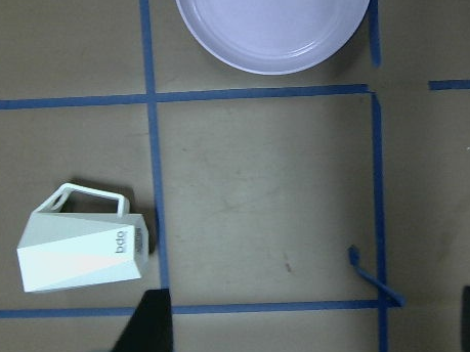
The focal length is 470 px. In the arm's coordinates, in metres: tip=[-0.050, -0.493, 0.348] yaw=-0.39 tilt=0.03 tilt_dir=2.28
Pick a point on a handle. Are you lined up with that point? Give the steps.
Handle: pixel (52, 205)
Spot straight below the gripper: (301, 145)
Offset right in the picture ≈ -0.266 m
Offset up in the picture ≈ -0.062 m
Picture right, in the arm's axes = (cos(yaw), sin(yaw)) = (cos(-0.39), sin(-0.39)) = (0.925, -0.380)
Picture up, in the arm's axes = (-sin(yaw), cos(yaw)) = (0.380, 0.925)
Move = offset right × picture right + offset up × picture up = -0.266 × (0.925, -0.380) + (-0.062) × (0.380, 0.925) = (-0.270, 0.044) m
New position = tip + move = (-0.050, -0.493) + (-0.270, 0.044) = (-0.320, -0.449) m
Distance to move = √((-0.270)² + 0.044²) = 0.274 m
Lined up (within 0.02 m)? 0.274 ≥ 0.02, so no
